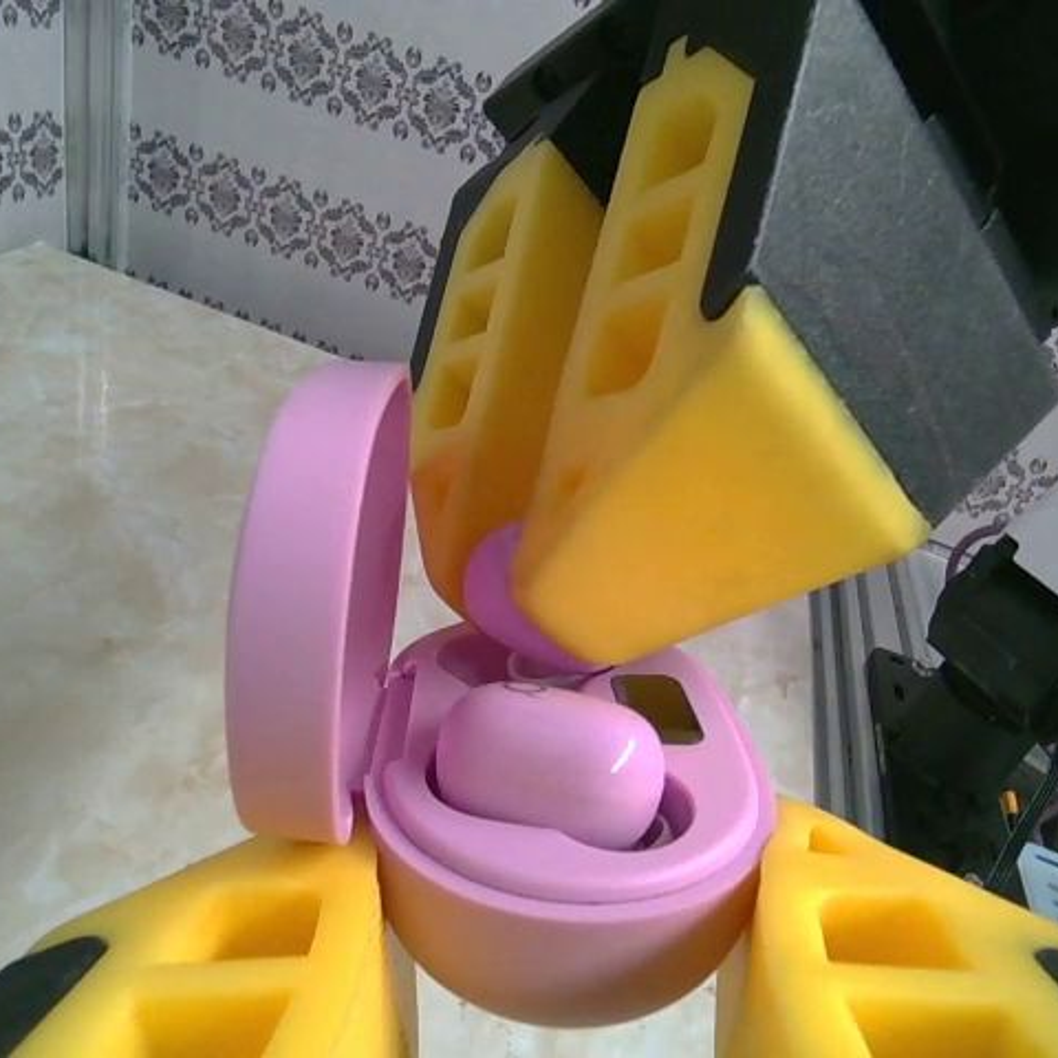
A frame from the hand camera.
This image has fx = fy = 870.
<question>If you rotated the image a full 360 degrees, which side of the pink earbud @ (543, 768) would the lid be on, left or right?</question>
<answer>left</answer>
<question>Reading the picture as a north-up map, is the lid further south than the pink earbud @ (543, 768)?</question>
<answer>no</answer>
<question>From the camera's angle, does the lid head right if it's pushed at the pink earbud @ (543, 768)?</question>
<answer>yes</answer>
